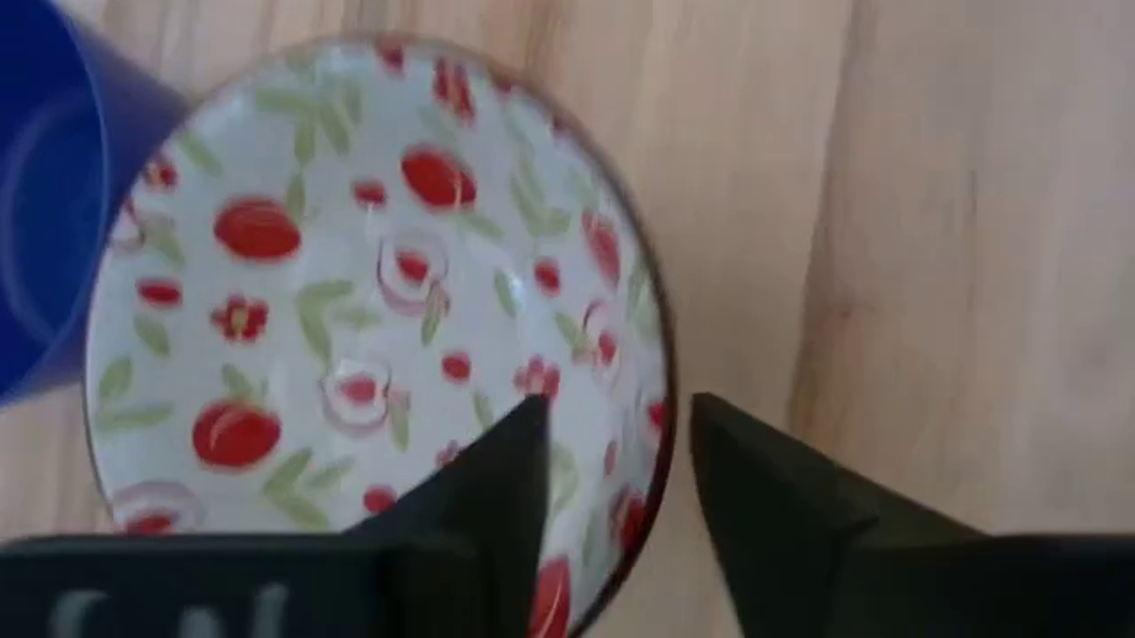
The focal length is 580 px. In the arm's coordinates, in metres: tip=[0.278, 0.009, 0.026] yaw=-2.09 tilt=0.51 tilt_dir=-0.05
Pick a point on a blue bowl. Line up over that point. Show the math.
Blue bowl: at (77, 140)
Spot straight below the gripper: (649, 416)
Offset right in the picture ~ -0.188 m
Offset up in the picture ~ 0.089 m
Picture right, in the arm's axes = (cos(yaw), sin(yaw)) = (cos(-2.09), sin(-2.09)) = (-0.496, -0.868)
Picture up, in the arm's axes = (-sin(yaw), cos(yaw)) = (0.868, -0.496)
Move = offset right * picture right + offset up * picture up = -0.188 * (-0.496, -0.868) + 0.089 * (0.868, -0.496) = (0.170, 0.119) m
Target = tip + move = (0.278, 0.009) + (0.170, 0.119) = (0.448, 0.128) m
Length of the move = sqrt(0.170**2 + 0.119**2) = 0.208 m
Lined up before moving (within 0.02 m)? 0.208 >= 0.02, so no
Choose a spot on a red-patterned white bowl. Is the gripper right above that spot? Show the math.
Red-patterned white bowl: at (297, 316)
Spot straight below the gripper: (649, 416)
Offset right in the picture ~ -0.082 m
Offset up in the picture ~ 0.025 m
Picture right, in the arm's axes = (cos(yaw), sin(yaw)) = (cos(-2.09), sin(-2.09)) = (-0.496, -0.868)
Picture up, in the arm's axes = (-sin(yaw), cos(yaw)) = (0.868, -0.496)
Move = offset right * picture right + offset up * picture up = -0.082 * (-0.496, -0.868) + 0.025 * (0.868, -0.496) = (0.062, 0.059) m
Target = tip + move = (0.278, 0.009) + (0.062, 0.059) = (0.340, 0.068) m
Length of the move = sqrt(0.062**2 + 0.059**2) = 0.086 m
Lined up (within 0.02 m)? 0.086 >= 0.02, so no
